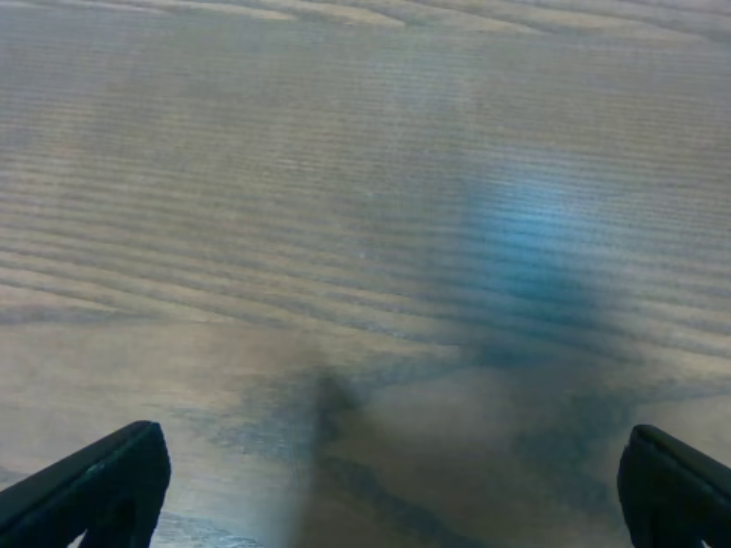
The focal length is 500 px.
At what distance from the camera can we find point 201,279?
0.673 ft

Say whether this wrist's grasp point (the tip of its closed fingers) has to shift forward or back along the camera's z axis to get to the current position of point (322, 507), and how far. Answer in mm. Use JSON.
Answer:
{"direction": "forward", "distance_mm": 68}

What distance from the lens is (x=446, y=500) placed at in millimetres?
161

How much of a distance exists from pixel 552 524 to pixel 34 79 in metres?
0.318

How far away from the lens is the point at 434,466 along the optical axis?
0.166 m

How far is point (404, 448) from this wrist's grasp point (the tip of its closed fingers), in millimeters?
79

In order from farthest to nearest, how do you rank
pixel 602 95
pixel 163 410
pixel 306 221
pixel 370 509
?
pixel 602 95
pixel 306 221
pixel 163 410
pixel 370 509

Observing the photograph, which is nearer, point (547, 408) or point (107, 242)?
point (547, 408)

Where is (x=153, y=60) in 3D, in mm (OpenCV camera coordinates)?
(-113, -114, 267)

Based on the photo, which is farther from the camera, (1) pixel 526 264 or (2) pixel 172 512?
(1) pixel 526 264

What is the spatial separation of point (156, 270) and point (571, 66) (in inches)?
8.69

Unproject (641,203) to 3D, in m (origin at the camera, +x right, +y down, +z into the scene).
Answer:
(0.118, -0.030, 0.206)

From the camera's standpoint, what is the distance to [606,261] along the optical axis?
19.5 centimetres

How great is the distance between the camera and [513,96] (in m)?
0.238

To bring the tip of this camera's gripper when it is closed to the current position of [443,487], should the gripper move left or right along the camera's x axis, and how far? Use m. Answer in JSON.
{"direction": "right", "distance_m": 0.023}

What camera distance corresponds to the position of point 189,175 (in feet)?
0.754

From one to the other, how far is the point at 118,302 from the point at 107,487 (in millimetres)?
140

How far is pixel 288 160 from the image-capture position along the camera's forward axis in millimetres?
230

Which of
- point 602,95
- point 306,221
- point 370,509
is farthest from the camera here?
point 602,95

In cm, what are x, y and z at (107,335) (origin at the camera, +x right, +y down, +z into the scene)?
(-10.1, 2.4, 19.7)

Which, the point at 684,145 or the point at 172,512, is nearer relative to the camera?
the point at 172,512

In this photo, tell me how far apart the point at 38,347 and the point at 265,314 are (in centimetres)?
8.9

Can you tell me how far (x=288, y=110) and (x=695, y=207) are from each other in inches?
7.47

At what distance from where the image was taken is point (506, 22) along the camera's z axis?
26.3 cm

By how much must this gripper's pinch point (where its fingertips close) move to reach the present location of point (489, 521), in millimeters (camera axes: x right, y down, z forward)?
(37, 46, 62)

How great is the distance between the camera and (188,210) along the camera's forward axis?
0.221 meters

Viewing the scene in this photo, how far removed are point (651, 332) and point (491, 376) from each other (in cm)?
6.4
